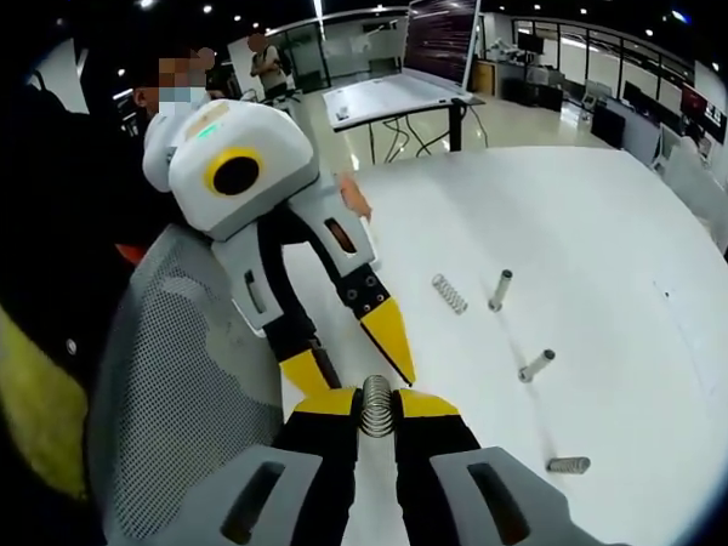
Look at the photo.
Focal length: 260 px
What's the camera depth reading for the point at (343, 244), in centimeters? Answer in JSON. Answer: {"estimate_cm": 14.0}
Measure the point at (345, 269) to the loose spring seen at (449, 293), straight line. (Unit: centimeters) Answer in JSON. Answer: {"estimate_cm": 18.0}
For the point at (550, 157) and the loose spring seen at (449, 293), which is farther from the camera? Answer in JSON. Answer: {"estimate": "point at (550, 157)"}
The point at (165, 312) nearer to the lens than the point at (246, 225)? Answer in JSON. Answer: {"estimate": false}
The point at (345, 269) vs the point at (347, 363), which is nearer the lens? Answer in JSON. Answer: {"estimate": "point at (345, 269)"}
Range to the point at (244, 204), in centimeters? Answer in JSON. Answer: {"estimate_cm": 11.8}
